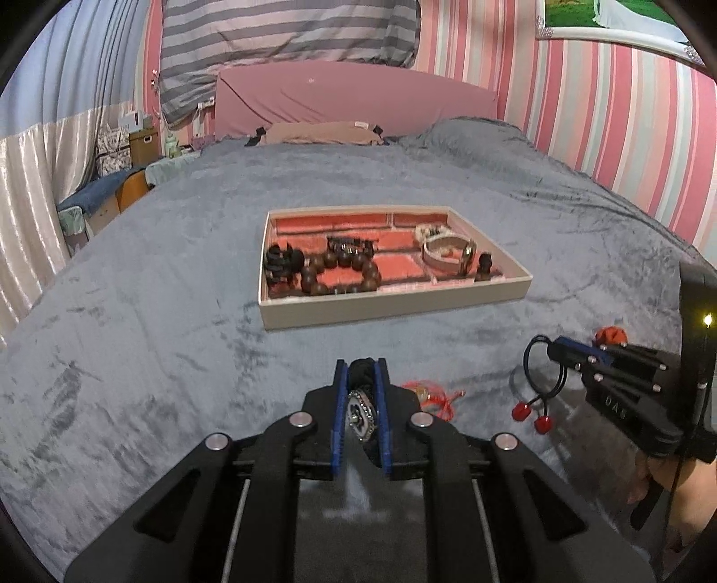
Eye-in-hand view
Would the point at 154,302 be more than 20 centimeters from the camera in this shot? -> yes
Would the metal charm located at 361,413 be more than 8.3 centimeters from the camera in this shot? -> yes
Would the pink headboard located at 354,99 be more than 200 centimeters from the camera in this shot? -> no
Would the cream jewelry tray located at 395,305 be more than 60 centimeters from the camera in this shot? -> no
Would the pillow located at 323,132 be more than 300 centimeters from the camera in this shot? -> no
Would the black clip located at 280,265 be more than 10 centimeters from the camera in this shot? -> yes
